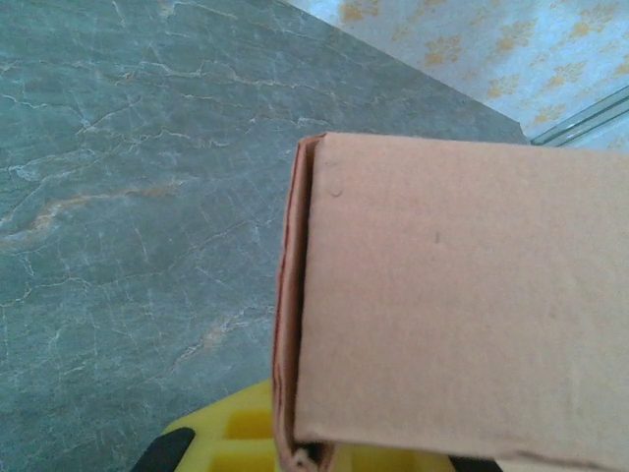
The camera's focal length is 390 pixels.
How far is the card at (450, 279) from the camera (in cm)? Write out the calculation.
Actual span ≈ 3.8 cm
Edges: (450, 142), (450, 453)
Span in the image = 453 − 142 = 311 px
Depth = focal length × actual span ÷ span in the image = 390 × 3.8 ÷ 311 = 4.8 cm
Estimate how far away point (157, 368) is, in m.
0.212
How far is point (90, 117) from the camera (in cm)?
24.2
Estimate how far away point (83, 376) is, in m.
0.192
